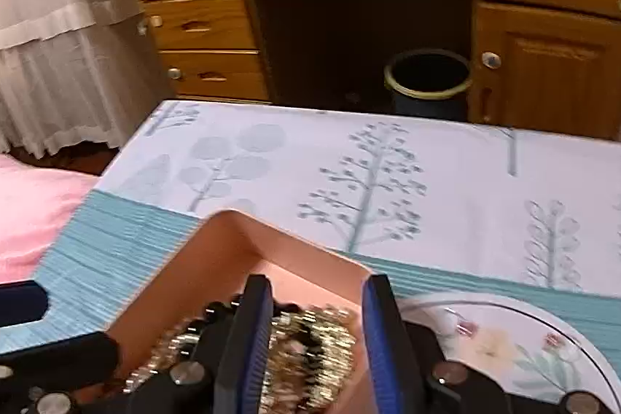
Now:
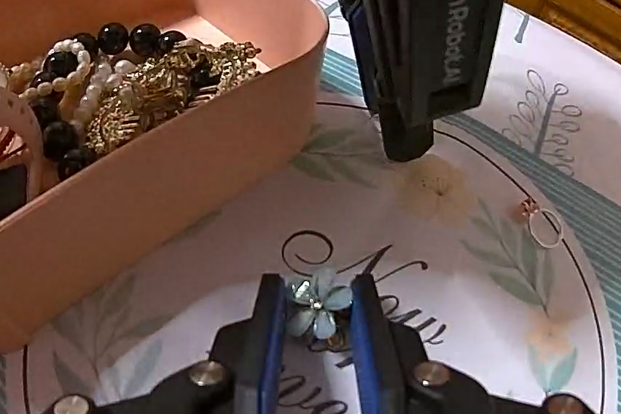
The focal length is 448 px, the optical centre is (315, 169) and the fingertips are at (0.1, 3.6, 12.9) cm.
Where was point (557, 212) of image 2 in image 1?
[574, 328]
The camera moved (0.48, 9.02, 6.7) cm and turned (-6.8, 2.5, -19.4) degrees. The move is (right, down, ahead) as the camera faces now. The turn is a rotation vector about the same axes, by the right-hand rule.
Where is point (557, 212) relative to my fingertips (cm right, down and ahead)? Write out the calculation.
Same point in image 1: (574, 328)
Lens distortion: too large to triangulate
Depth by eye ≈ 16.5 cm
Right of the camera ≈ 10.0 cm
Down from the camera ≈ 1.8 cm
Offset = (right, down, depth) − fingertips = (10.0, 1.8, 16.5) − (0.1, 3.6, 12.9) = (9.9, -1.8, 3.6) cm
Between the fingers? no
